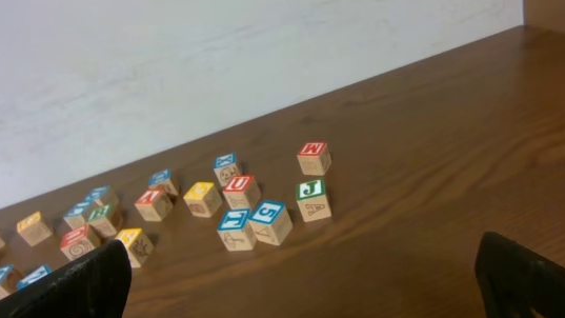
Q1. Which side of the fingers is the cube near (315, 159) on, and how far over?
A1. 2.0 cm right

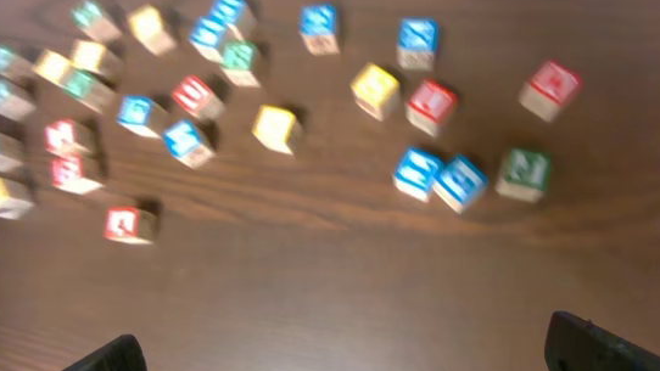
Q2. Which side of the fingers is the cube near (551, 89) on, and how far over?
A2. 17.6 cm right

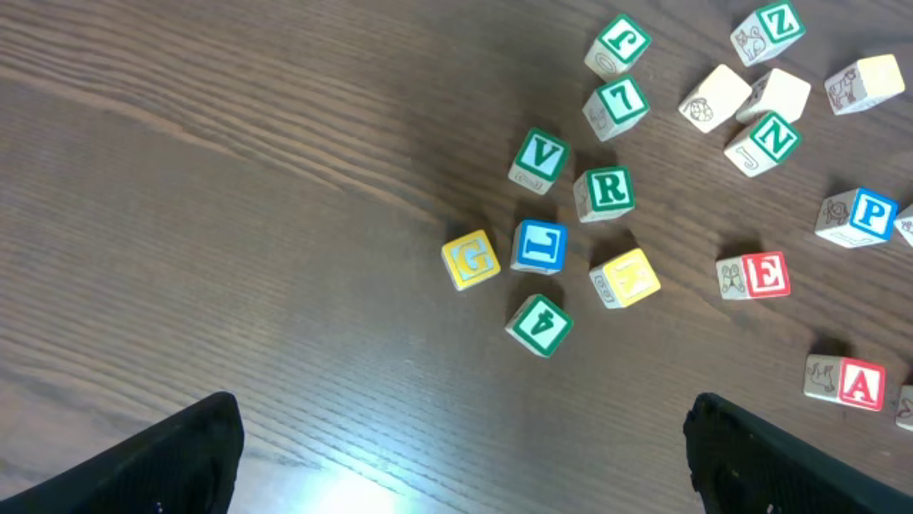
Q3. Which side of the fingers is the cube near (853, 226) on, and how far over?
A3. 27.4 cm right

